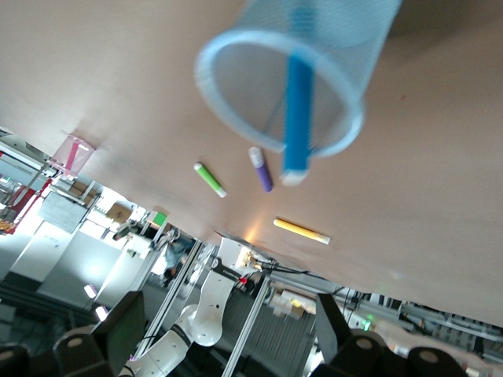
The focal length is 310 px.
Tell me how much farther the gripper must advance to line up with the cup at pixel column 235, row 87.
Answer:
1.6 in
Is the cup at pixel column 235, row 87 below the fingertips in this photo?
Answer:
no
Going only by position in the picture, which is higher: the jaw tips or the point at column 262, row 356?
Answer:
the jaw tips
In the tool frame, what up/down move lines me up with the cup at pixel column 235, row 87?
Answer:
up: 4.7 in
